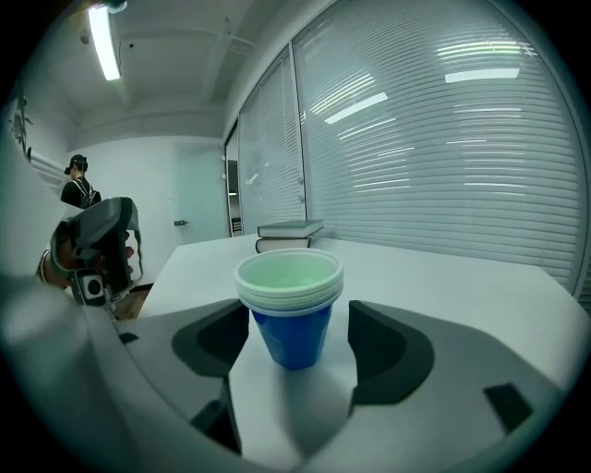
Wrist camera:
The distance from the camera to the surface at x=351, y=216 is 52.6 cm.
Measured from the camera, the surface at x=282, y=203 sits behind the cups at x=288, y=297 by 82.6 cm.
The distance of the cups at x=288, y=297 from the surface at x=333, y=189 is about 57.5 cm.
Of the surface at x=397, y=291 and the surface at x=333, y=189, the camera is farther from the surface at x=333, y=189.
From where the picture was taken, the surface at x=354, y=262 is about 31.2 cm away.
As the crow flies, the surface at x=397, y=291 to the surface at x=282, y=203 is 80.1 cm.
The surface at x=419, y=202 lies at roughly 32.8 cm from the camera.
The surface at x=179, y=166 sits 181.9 cm from the camera.
